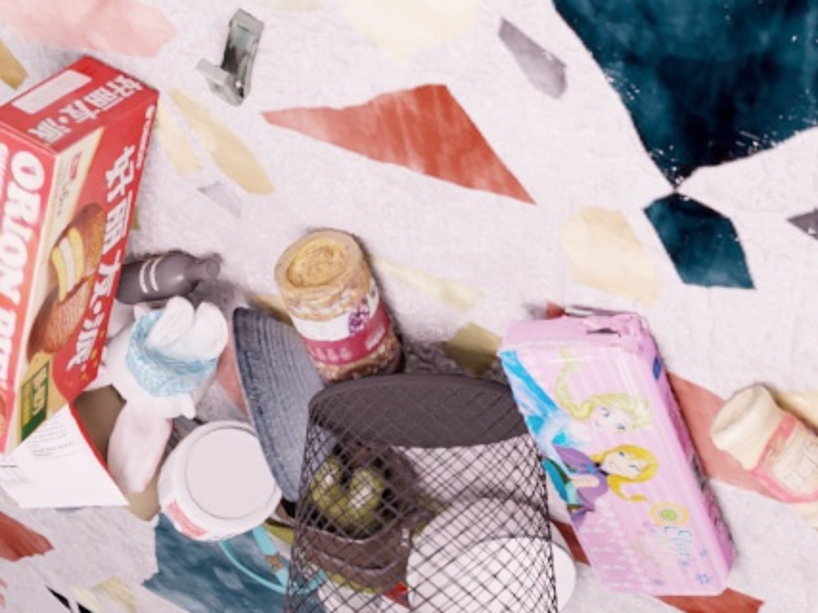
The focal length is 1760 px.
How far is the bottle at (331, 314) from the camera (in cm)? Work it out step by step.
Edge pixels: (309, 230), (363, 376)
Actual size ≈ 9.7 cm
Size in the image = √((363 - 309)² + (376 - 230)²) = 156 px
Depth = focal length · actual size / size in the image = 1760 · 9.7 / 156 = 109.4 cm
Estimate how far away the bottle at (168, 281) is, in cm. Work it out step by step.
Edge pixels: (116, 286), (221, 264)
Actual size ≈ 7.4 cm
Size in the image = √((221 - 116)² + (286 - 264)²) = 107 px
Depth = focal length · actual size / size in the image = 1760 · 7.4 / 107 = 121.7 cm
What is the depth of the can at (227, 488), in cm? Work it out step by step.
Edge pixels: (157, 493), (282, 494)
Actual size ≈ 8.9 cm
Size in the image = √((282 - 157)² + (494 - 493)²) = 125 px
Depth = focal length · actual size / size in the image = 1760 · 8.9 / 125 = 125.3 cm
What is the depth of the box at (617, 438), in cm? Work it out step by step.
Edge pixels: (562, 315), (676, 597)
Actual size ≈ 18.0 cm
Size in the image = √((676 - 562)² + (597 - 315)²) = 304 px
Depth = focal length · actual size / size in the image = 1760 · 18.0 / 304 = 104.2 cm
